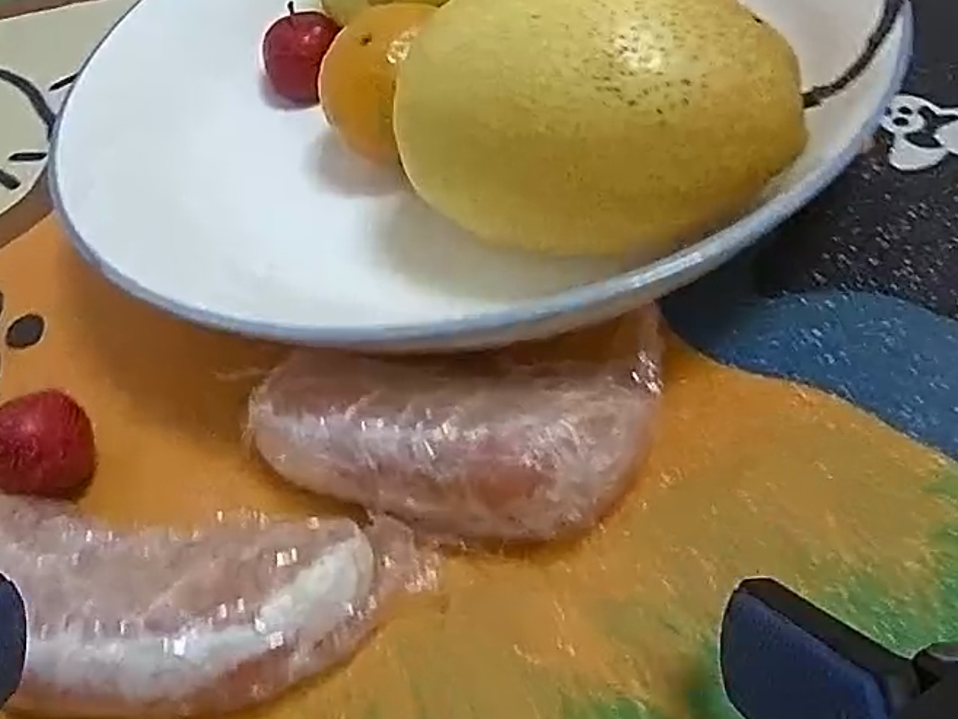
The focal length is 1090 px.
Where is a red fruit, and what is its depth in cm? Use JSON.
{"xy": [32, 442], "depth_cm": 21.8}
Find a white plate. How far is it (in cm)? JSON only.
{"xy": [210, 199], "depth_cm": 26.5}
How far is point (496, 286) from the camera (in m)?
0.229
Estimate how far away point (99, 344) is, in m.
0.265
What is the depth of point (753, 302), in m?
0.219
